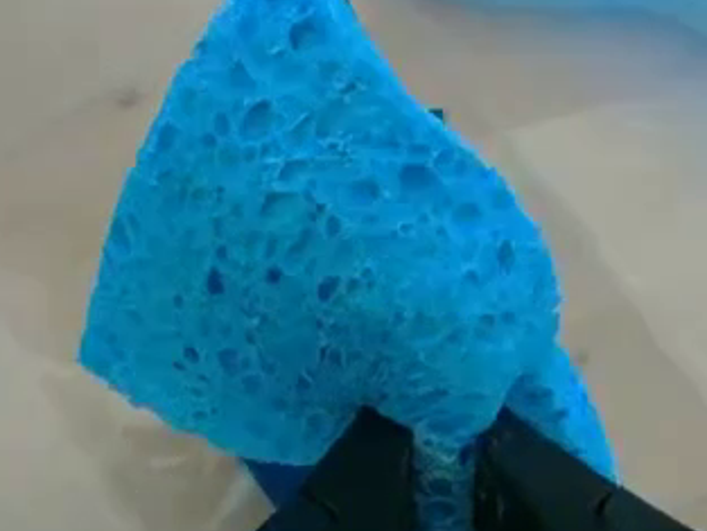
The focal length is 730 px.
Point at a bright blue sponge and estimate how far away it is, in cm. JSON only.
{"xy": [306, 218], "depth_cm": 8.9}
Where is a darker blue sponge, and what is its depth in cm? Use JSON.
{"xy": [583, 421], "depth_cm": 10.2}
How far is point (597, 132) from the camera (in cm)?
18.9
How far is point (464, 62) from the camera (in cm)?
18.9
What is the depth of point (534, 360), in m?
0.094
